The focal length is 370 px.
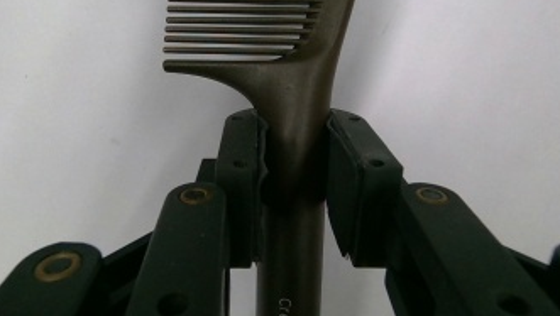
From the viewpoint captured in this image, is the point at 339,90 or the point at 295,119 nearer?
the point at 295,119

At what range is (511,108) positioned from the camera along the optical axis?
0.454ft

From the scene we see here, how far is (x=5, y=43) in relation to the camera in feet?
0.454

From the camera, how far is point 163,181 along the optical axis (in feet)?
0.467

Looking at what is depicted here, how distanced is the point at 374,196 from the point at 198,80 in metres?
0.087

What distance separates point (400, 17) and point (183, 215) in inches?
4.40

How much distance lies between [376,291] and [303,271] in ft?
0.187

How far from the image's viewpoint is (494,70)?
0.137 m

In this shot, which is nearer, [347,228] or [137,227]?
[347,228]

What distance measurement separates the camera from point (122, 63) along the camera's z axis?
138mm

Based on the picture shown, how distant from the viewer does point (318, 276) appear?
105mm

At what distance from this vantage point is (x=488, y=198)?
0.141 meters

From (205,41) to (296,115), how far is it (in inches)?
1.29

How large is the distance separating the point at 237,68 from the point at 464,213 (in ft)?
0.206

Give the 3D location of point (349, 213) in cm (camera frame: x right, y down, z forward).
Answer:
(1.5, 1.2, 8.4)

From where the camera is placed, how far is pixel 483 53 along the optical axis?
0.137 meters

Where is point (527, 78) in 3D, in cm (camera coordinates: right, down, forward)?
(9.1, -3.0, 13.7)

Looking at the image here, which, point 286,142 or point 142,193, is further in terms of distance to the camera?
point 142,193

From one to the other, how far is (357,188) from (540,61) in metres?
0.107

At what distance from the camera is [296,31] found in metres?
0.098

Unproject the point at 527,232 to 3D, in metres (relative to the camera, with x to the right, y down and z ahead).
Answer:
(0.093, 0.028, 0.142)
